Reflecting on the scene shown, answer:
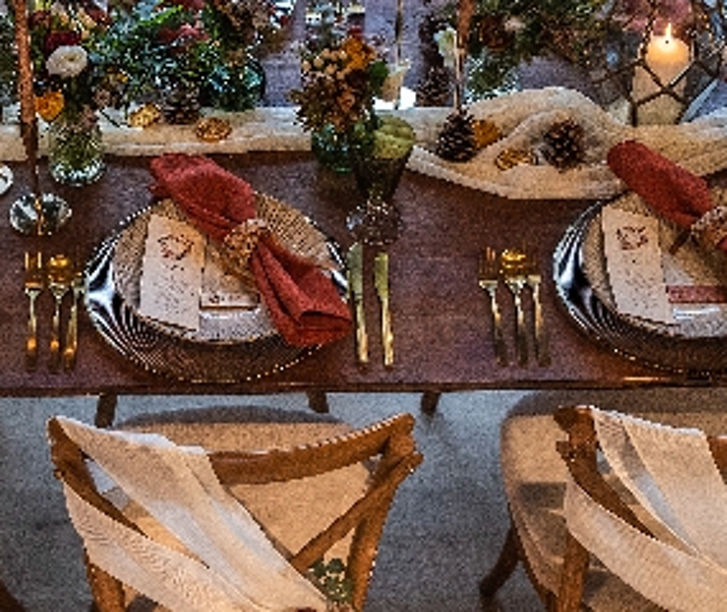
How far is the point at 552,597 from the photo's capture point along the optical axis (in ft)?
8.33

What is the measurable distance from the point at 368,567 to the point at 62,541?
0.87 m

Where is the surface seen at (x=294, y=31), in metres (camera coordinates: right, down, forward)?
(-0.11, -0.45, 2.89)

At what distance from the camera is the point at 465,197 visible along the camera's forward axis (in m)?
2.64

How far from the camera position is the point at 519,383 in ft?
7.78

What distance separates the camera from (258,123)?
8.86 ft

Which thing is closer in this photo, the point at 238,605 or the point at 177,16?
the point at 238,605

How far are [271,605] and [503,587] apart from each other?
0.78 meters

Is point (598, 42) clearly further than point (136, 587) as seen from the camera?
Yes

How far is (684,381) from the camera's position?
2.40 m

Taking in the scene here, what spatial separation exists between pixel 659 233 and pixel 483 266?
0.26 metres

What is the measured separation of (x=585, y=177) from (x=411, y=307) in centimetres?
37

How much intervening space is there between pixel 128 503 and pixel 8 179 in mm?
529

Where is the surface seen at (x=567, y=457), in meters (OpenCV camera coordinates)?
(0.25, 0.19, 2.16)

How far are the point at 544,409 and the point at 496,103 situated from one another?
1.57 ft

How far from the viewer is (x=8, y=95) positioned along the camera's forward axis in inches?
105

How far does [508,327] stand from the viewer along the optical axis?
2.44 meters

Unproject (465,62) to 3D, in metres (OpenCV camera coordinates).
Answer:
(0.16, -0.38, 2.80)

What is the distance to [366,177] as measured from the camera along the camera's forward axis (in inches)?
100

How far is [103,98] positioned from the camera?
8.41ft

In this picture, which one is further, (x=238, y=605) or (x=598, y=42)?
(x=598, y=42)
